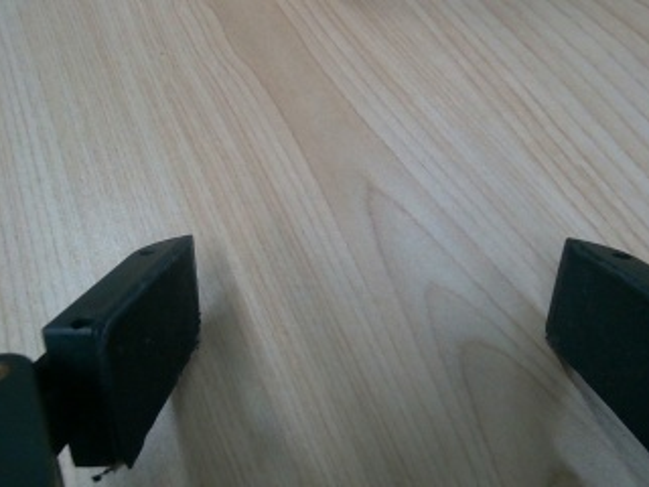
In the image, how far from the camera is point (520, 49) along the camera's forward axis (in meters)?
0.145

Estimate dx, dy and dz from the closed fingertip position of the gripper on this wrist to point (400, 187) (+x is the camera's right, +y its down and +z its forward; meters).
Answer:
(0.011, -0.022, 0.008)

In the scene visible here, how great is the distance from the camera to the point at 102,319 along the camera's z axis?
6.1 centimetres

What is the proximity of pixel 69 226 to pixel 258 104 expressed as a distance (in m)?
0.064

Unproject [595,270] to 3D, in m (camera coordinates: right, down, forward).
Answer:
(0.047, 0.005, 0.076)

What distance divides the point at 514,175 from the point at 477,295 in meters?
0.038

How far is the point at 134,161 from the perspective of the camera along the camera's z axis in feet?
0.417

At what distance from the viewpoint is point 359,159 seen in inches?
4.93

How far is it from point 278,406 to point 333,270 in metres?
0.034

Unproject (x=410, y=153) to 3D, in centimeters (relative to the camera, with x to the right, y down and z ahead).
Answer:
(2.5, -2.6, 12.6)

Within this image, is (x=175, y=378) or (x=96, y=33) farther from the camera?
(x=96, y=33)

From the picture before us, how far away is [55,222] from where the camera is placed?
0.118m

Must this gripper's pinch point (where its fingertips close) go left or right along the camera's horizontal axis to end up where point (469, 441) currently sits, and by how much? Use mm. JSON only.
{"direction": "right", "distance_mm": 20}

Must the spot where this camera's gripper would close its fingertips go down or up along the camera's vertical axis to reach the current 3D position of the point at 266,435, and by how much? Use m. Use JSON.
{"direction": "down", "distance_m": 0.034}

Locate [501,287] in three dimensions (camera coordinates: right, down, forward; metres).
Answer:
(0.043, 0.011, 0.107)

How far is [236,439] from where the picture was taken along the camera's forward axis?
93 mm

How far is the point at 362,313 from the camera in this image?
10.4cm

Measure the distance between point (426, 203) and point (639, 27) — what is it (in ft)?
0.355

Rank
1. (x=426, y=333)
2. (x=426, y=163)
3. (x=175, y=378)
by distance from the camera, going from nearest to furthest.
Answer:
(x=175, y=378) < (x=426, y=333) < (x=426, y=163)

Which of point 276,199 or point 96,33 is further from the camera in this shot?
point 96,33

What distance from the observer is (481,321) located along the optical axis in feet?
0.337

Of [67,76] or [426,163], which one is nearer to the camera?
[426,163]

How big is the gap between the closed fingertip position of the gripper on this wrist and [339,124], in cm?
4.6

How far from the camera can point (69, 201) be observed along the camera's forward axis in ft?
0.397

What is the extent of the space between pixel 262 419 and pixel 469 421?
0.044 meters

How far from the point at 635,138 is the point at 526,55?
4.3cm

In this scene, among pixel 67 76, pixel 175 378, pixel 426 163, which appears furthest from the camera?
pixel 67 76
